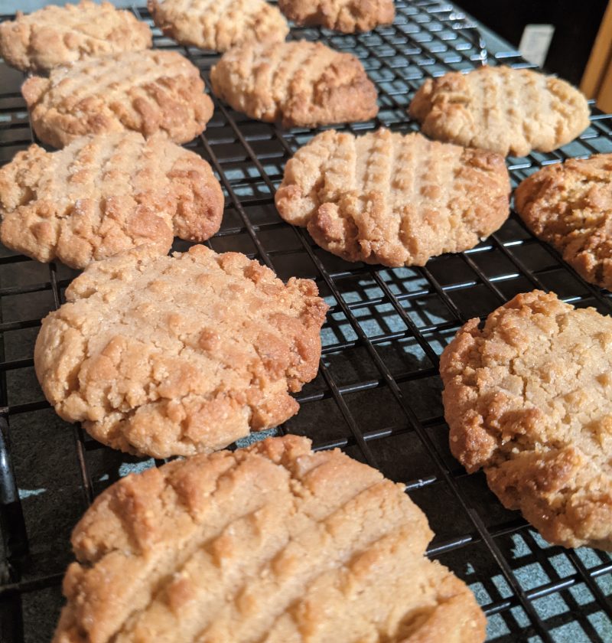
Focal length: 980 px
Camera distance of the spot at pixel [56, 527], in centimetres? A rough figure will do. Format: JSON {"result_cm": 23}
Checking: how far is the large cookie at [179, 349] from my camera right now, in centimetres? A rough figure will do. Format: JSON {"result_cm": 23}
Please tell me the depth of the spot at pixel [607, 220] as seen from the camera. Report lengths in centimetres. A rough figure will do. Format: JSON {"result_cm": 27}
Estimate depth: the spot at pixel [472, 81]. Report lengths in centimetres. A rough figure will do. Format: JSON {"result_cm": 31}
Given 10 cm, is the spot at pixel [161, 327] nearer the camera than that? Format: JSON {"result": false}
